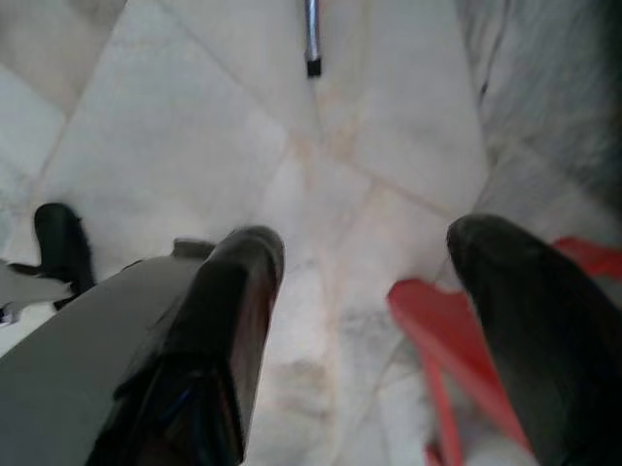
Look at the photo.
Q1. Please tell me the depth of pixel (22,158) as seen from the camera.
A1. Around 24.0in

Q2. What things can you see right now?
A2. I can see my two dark gripper fingers, a pale stone-tiled floor, a red object, a thin metallic rod with a black tip, and some black and grey objects on the left.

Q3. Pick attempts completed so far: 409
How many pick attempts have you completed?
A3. 409 pick attempts.

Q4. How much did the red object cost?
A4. I can't tell what it cost just by looking at it.

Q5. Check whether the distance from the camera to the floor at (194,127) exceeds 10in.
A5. Yes

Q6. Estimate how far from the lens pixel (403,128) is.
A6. Around 24.9in

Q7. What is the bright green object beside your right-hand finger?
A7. It's red, not green.

